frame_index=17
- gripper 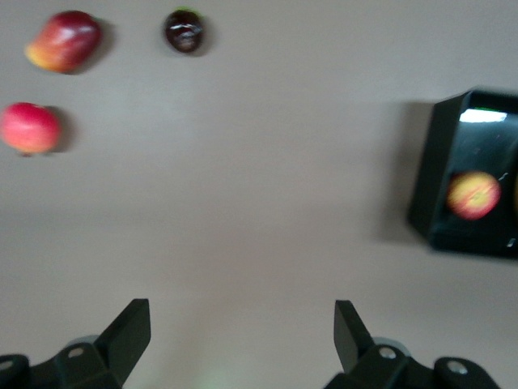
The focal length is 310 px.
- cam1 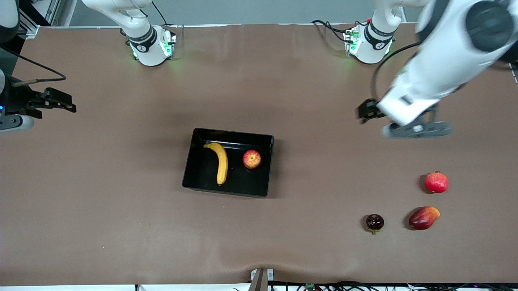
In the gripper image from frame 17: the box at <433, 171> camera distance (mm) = 486
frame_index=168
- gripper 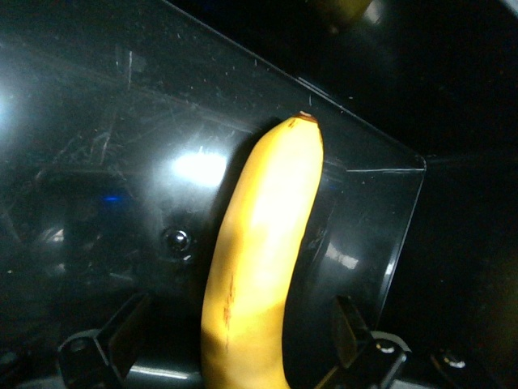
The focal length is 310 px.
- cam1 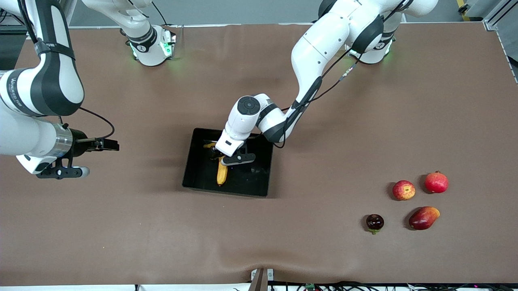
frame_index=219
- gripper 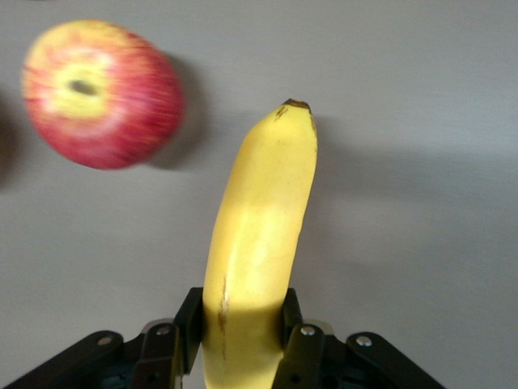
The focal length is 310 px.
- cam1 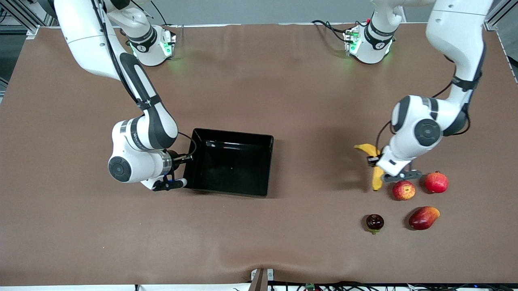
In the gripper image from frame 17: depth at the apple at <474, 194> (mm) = 488
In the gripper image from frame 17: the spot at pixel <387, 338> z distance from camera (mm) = 622
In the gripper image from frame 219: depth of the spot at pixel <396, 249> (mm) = 213
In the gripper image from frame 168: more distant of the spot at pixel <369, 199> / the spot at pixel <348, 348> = spot at pixel <369, 199>
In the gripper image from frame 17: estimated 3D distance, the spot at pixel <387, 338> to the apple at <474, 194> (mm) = 326
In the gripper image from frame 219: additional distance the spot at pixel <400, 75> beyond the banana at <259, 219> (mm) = 65
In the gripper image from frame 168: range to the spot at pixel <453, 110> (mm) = 165
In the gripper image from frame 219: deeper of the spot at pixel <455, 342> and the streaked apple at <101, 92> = spot at pixel <455, 342>
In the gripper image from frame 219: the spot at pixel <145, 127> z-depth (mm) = 152
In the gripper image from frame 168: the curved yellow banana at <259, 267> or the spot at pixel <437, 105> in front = curved yellow banana at <259, 267>
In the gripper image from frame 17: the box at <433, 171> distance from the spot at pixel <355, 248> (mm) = 190
